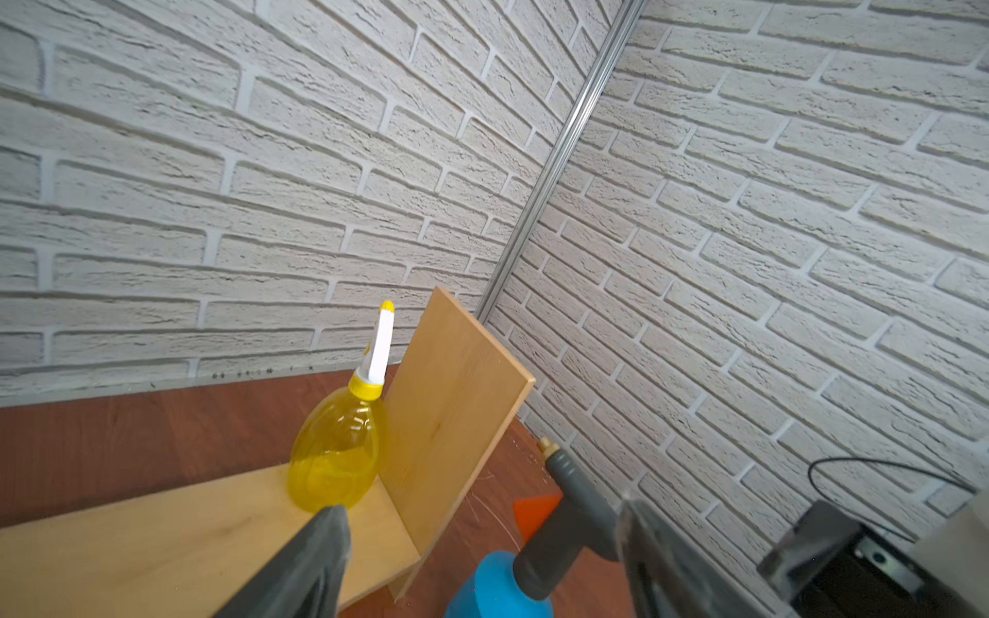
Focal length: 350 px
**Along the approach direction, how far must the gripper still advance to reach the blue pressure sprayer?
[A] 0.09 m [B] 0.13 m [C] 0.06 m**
B

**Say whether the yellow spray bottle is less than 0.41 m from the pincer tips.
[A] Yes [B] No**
A

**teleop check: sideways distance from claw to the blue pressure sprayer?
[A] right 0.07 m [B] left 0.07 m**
A

